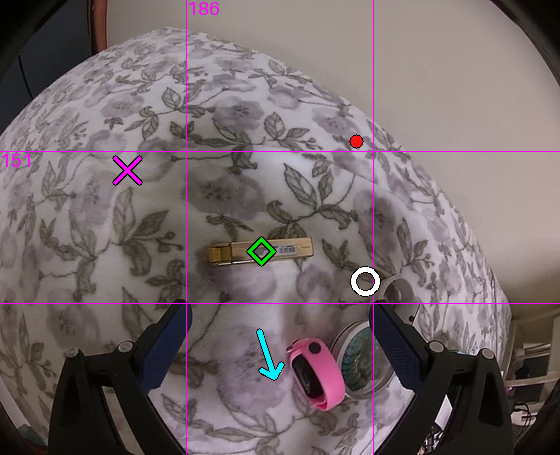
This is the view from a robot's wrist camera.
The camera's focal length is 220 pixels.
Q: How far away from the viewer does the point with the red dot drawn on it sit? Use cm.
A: 26.7
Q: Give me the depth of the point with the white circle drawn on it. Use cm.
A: 19.8
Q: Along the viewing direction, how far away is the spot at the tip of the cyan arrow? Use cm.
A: 14.8
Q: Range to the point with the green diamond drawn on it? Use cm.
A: 16.0
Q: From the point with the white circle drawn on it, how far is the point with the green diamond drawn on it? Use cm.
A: 11.1
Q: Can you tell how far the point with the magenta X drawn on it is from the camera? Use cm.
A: 16.8
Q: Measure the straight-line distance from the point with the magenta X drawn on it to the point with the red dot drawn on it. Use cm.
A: 28.7
